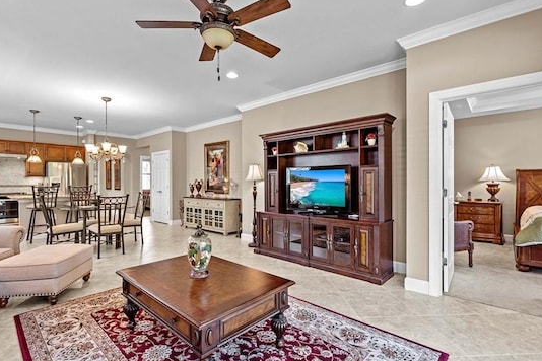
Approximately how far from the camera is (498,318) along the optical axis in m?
2.56

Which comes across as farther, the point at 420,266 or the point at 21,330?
the point at 420,266

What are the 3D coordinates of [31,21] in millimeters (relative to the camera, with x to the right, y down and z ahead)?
(-2296, -1525, 2610)

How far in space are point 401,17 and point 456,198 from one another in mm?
4620

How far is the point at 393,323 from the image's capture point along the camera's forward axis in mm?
2446

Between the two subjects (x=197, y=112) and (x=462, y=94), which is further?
(x=197, y=112)

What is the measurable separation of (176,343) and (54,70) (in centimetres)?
392

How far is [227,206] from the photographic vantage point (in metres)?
6.25

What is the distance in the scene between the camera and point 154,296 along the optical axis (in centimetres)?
183

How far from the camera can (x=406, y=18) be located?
2781mm

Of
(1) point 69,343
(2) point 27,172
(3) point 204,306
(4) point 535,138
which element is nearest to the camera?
(3) point 204,306

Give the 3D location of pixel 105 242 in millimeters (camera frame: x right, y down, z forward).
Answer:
(-3196, 1199, 5288)

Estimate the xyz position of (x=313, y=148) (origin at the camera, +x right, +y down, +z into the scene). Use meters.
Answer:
(0.66, -0.51, 4.46)

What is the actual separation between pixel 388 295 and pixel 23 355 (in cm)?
319

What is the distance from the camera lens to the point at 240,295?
185 cm

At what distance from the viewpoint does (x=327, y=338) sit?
221cm

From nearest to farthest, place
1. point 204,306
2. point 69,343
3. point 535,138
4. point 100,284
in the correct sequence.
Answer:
point 204,306, point 69,343, point 100,284, point 535,138

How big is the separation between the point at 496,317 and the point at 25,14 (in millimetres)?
5066

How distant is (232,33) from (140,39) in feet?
5.17

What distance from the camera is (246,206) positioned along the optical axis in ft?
19.0

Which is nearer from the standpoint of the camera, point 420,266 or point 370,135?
point 420,266

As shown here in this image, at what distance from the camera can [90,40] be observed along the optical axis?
2970 millimetres

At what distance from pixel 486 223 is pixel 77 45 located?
7.25 m
